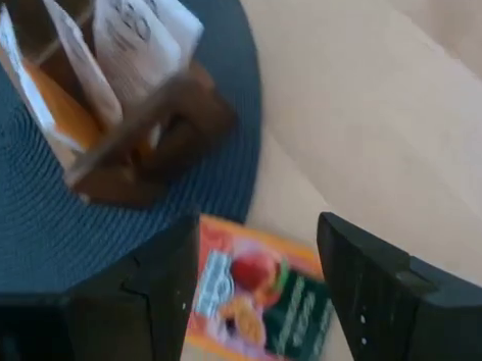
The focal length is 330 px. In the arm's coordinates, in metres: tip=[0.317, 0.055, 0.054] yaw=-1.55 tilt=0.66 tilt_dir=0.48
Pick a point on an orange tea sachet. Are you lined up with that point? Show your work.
Orange tea sachet: at (256, 299)
Where the gripper would land if it went straight down: (294, 239)
Gap right in the picture: about -0.018 m
Gap up in the picture: about -0.029 m
Picture right, in the arm's axes = (cos(yaw), sin(yaw)) = (cos(-1.55), sin(-1.55)) = (0.021, -1.000)
Picture up, in the arm's axes = (-sin(yaw), cos(yaw)) = (1.000, 0.021)
Move = gap right * picture right + gap up * picture up = -0.018 * (0.021, -1.000) + (-0.029) * (1.000, 0.021) = (-0.029, 0.017) m
Goal = tip + move = (0.317, 0.055) + (-0.029, 0.017) = (0.288, 0.072) m
Length of the move = sqrt((-0.029)^2 + 0.017^2) = 0.034 m
Lined up (within 0.02 m)? 0.034 >= 0.02, so no
